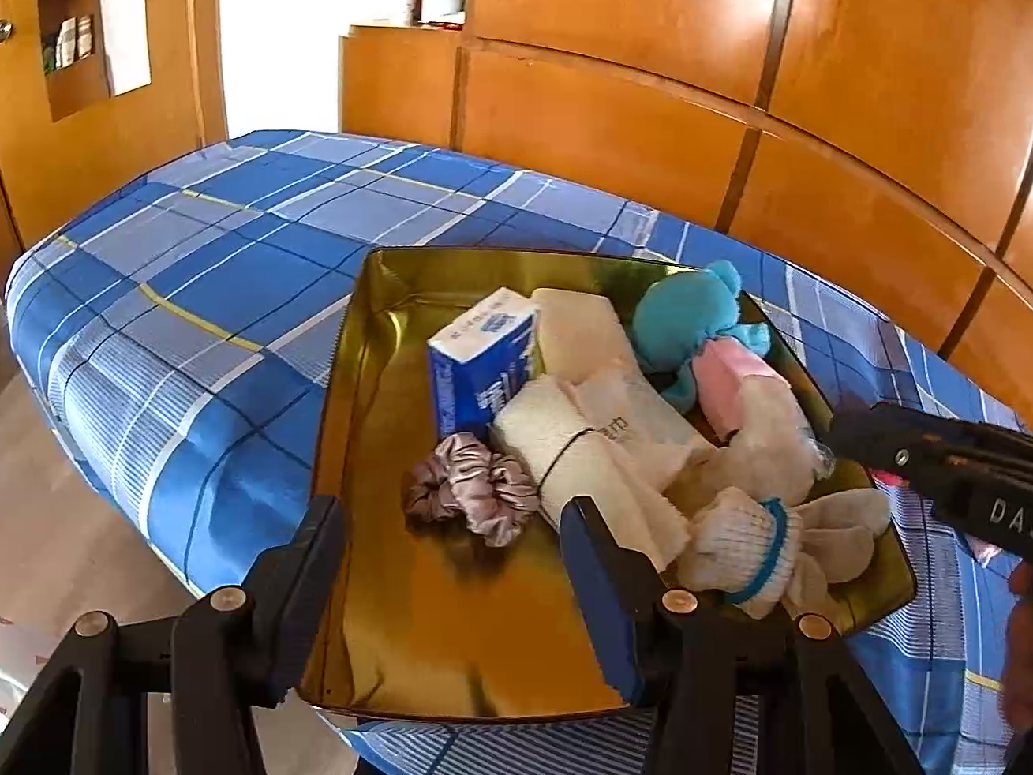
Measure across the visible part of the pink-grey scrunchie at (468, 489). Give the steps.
True size: about 5.9 cm
Opposite edges: (412, 468), (537, 509)
Size in the image = sqrt((537 - 412)^2 + (509 - 468)^2) = 132 px
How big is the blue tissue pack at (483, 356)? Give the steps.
True size: about 6.0 cm
Opposite edges: (480, 300), (487, 430)
Size in the image = sqrt((487 - 480)^2 + (430 - 300)^2) = 130 px
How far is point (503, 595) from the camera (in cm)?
19.7
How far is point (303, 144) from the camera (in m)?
0.630
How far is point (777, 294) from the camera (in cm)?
41.0
